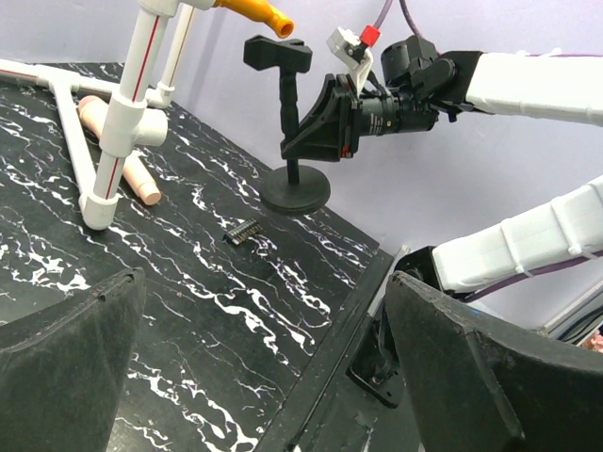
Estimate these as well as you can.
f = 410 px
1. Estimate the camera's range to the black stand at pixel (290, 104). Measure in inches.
20.8 inches.
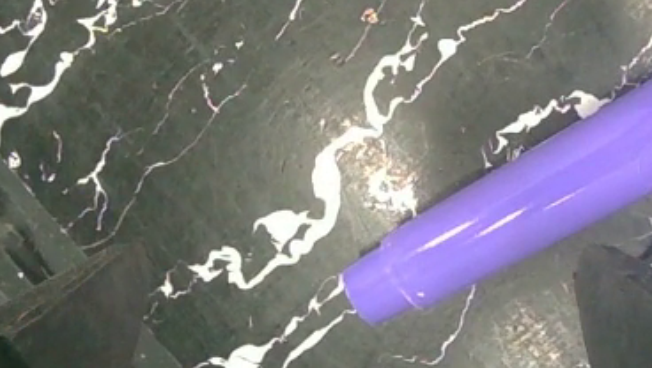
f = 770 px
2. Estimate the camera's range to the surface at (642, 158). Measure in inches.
9.4 inches.
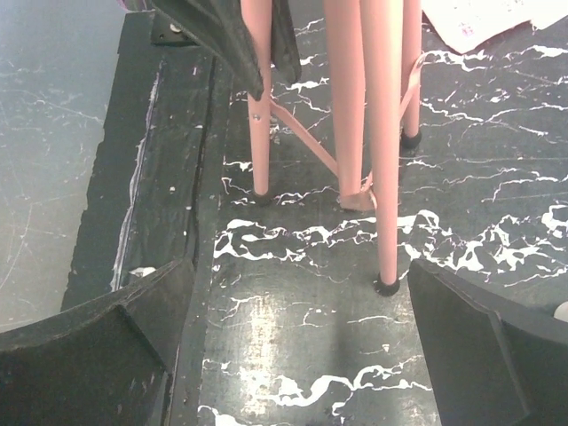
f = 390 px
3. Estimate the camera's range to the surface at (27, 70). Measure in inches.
19.7 inches.
